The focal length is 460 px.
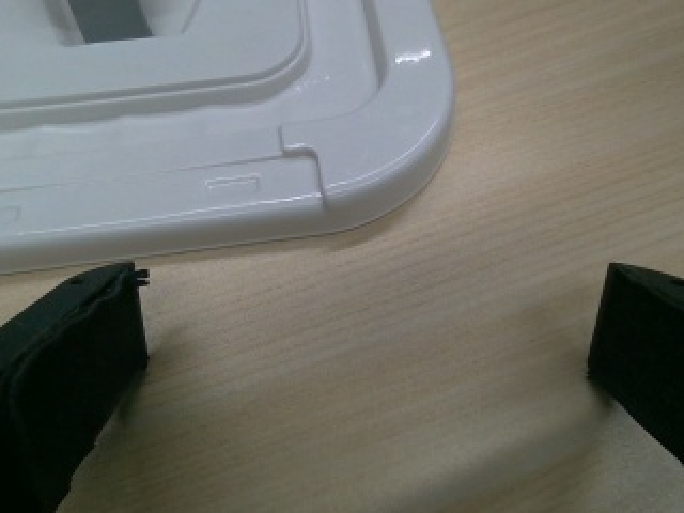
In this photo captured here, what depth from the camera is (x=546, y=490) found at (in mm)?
89

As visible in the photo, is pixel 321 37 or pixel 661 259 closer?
pixel 661 259

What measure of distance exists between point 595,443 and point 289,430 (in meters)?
0.061

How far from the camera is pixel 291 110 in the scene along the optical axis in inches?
4.76

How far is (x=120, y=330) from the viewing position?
0.249 ft

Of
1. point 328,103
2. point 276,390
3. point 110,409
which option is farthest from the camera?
point 328,103

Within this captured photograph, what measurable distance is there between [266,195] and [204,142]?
23 millimetres

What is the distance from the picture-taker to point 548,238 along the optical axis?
11.3cm

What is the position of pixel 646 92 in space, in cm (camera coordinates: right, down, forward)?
(8.6, -4.6, 13.4)

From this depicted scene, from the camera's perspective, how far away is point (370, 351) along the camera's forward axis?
10.0 centimetres

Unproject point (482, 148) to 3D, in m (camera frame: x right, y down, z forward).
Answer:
(0.037, -0.029, 0.124)

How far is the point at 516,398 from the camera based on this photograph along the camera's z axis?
0.316 feet

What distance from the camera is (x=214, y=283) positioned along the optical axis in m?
0.105

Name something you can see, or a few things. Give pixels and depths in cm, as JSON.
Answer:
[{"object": "lid", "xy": [150, 140], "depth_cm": 11.6}]

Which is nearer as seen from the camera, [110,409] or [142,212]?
[110,409]

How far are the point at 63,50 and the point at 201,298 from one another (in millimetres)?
79

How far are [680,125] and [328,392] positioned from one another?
119 mm

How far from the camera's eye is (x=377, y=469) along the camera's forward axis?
3.52 inches
